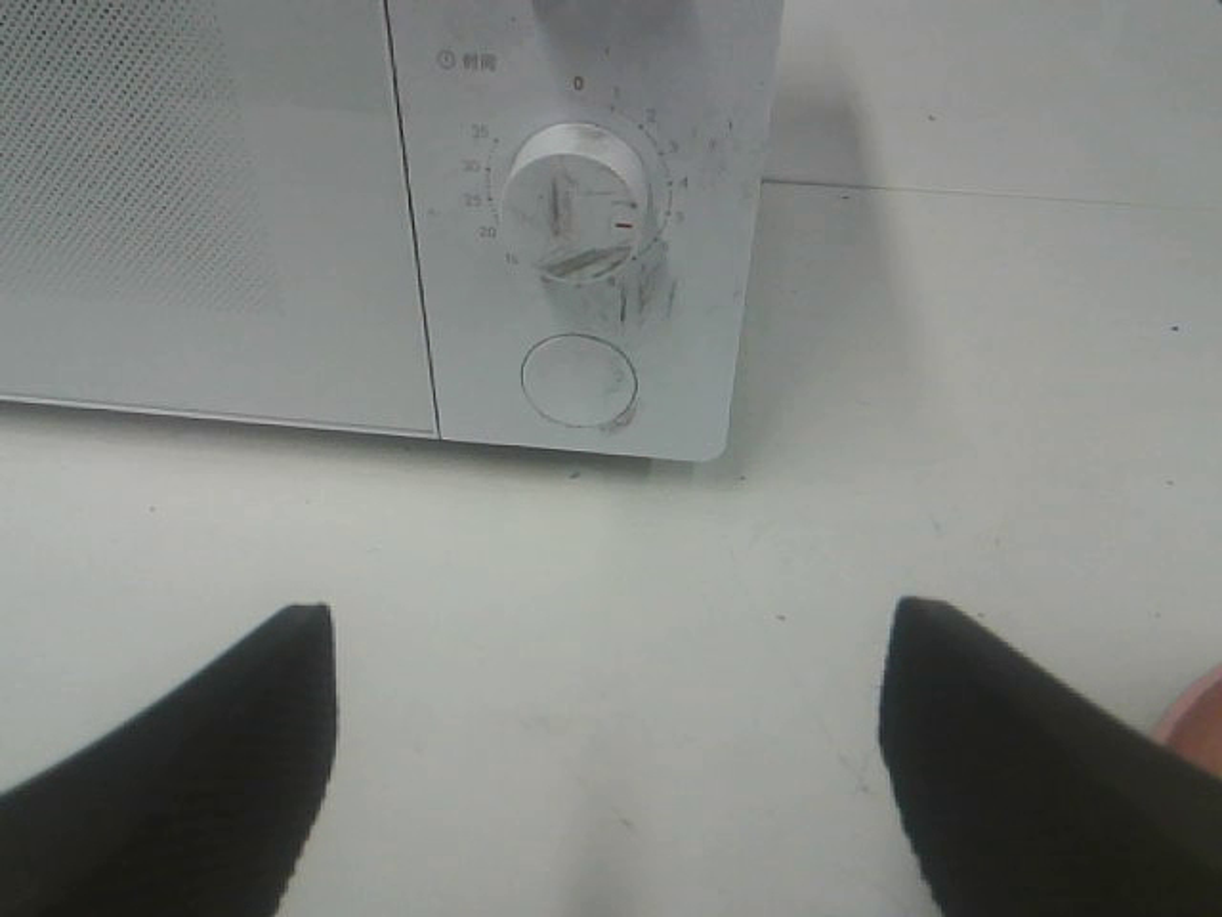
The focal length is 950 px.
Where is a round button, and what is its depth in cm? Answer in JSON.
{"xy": [579, 381], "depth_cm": 29.1}
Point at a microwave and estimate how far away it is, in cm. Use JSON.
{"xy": [461, 220], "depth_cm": 26.3}
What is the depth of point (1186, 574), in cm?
29.7
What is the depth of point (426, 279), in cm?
27.6
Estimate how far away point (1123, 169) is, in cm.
53.6
